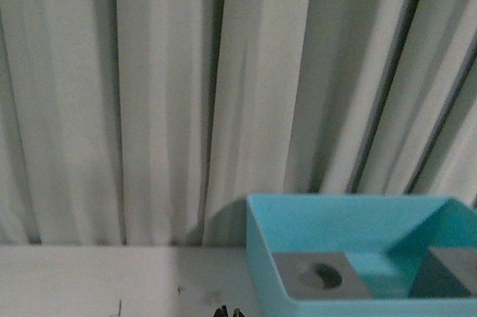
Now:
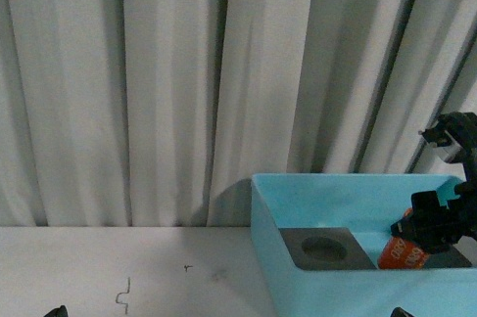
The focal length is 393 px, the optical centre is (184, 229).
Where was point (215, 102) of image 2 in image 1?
[210, 121]
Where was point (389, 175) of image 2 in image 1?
[386, 197]
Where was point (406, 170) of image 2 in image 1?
[406, 189]
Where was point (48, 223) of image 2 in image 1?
[41, 241]
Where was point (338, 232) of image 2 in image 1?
[333, 257]
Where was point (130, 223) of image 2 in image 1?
[124, 241]
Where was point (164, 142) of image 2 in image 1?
[157, 161]
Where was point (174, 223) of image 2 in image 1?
[169, 242]
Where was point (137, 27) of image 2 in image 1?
[129, 47]
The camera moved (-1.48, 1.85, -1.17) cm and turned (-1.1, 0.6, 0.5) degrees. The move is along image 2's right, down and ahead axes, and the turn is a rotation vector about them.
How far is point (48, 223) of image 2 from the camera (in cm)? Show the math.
In image 1: (41, 241)
Lens distortion: small
Without the rotation = (41, 241) rotated by (1.1, -0.6, -0.5) degrees = (36, 235)
Parallax in x = 36 − 48 = -12 px
Pixels from centre = 36 − 184 = -148 px
Depth = (focal length × move right − pixels from centre × move ahead) / parallax = (393 × (-1.48) − (-148) × (-1.17)) / (-12) = (-581.64 − 173.16) / (-12) = -754.8 / (-12) = 62.9 cm
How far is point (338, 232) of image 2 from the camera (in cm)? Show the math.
In image 1: (333, 257)
Lens distortion: small
Without the rotation = (333, 257) rotated by (1.1, -0.6, -0.5) degrees = (328, 248)
Parallax in y = 248 − 232 = 16 px
Pixels from centre = 248 − 229 = 19 px
Depth = (focal length × move down − pixels from centre × move ahead) / parallax = (393 × 1.85 − 19 × (-1.17)) / 16 = (727.05 − (-22.23)) / 16 = 749.28 / 16 = 46.8 cm
